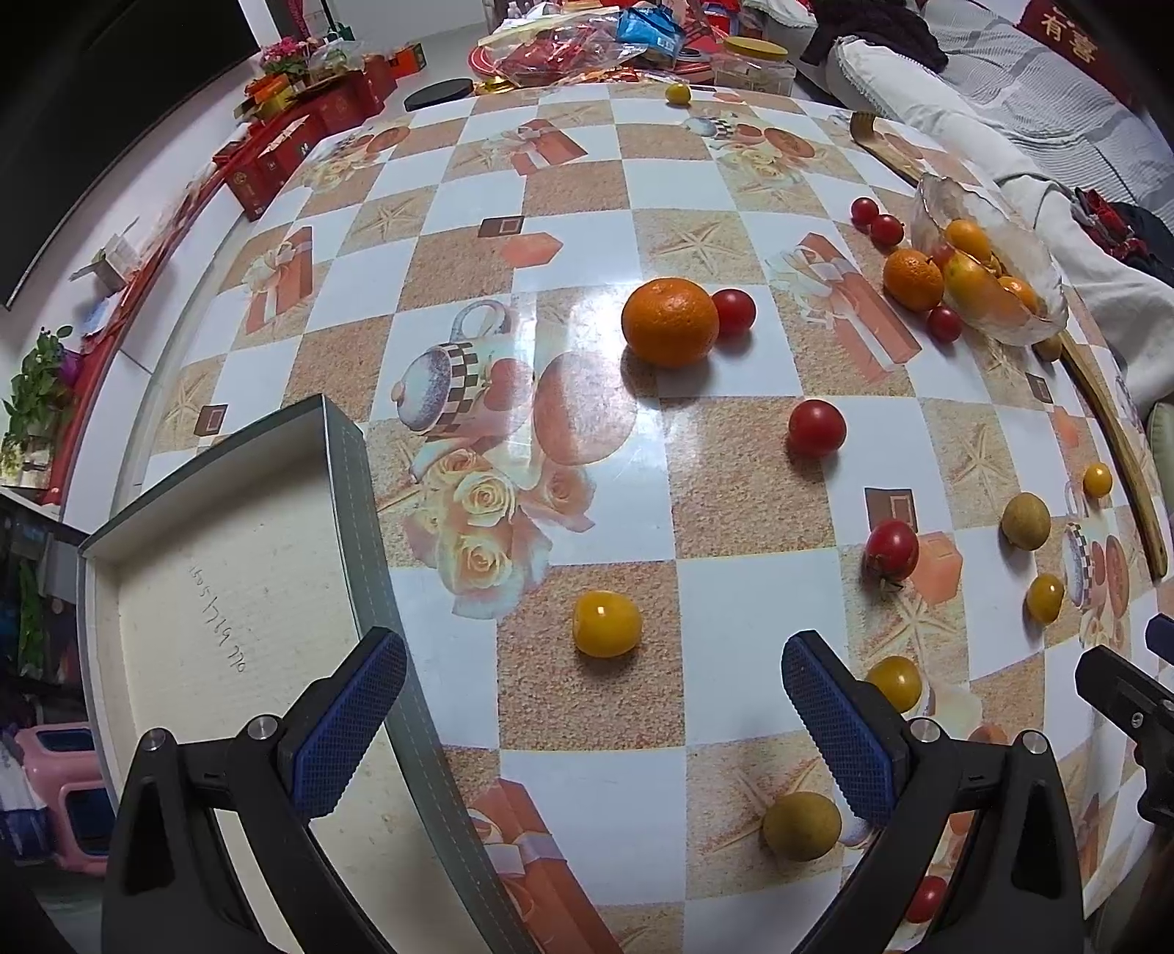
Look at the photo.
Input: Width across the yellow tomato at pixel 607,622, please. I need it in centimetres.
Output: About 2.2 cm.
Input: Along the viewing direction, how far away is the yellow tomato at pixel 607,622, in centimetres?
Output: About 13.6 cm.
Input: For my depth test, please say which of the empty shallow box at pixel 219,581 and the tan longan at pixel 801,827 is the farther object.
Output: The empty shallow box.
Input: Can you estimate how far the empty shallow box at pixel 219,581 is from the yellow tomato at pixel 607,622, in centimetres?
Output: About 17.8 cm.
